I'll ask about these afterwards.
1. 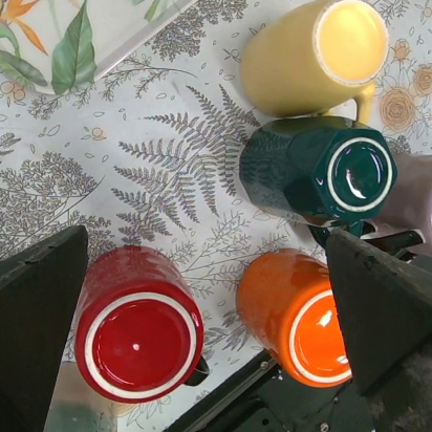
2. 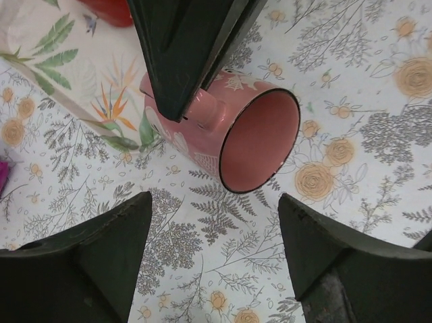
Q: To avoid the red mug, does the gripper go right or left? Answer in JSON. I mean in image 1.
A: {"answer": "right"}
